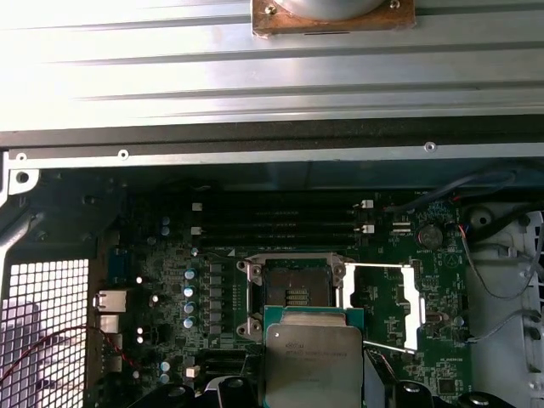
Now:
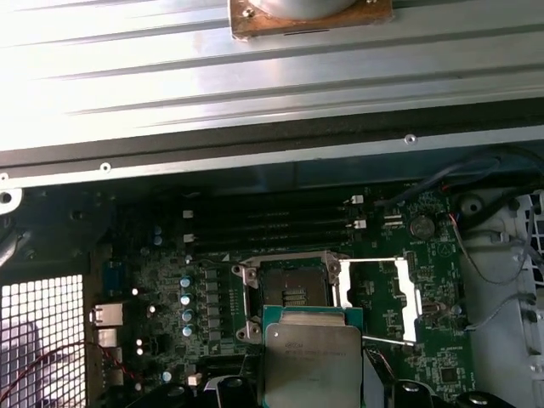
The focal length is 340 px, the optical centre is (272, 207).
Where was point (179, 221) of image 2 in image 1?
[188, 213]
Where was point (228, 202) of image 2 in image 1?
[237, 198]
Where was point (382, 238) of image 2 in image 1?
[388, 244]
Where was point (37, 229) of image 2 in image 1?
[50, 210]
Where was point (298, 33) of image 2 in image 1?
[319, 34]
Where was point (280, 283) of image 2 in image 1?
[284, 282]
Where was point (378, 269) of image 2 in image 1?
[383, 275]
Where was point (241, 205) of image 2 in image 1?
[251, 201]
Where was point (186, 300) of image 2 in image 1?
[189, 292]
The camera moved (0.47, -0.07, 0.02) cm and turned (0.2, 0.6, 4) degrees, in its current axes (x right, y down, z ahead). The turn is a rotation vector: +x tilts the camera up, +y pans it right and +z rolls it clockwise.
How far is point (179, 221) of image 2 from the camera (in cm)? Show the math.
Same point in image 1: (188, 213)
Lens distortion: small
With the camera's turn undone = (188, 213) rotated by (-0.2, -0.6, -4) degrees = (185, 220)
Parallax in x = 185 - 179 = 6 px, too small to triangulate
Estimated depth ~ 29.8 cm
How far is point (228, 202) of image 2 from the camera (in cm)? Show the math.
Same point in image 1: (237, 198)
Lens distortion: small
With the camera's turn undone = (237, 198) rotated by (-0.2, -0.6, -4) degrees = (233, 202)
Parallax in x = 233 - 228 = 5 px, too small to triangulate
Estimated depth ~ 29.9 cm
